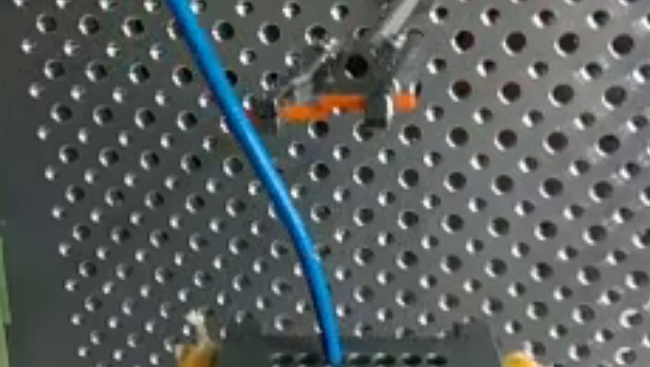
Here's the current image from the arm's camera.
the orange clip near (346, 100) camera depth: 19.1 cm
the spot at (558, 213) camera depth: 36.0 cm
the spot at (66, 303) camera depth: 43.7 cm
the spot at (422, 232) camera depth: 37.7 cm
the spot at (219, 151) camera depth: 38.4 cm
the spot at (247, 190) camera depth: 38.9 cm
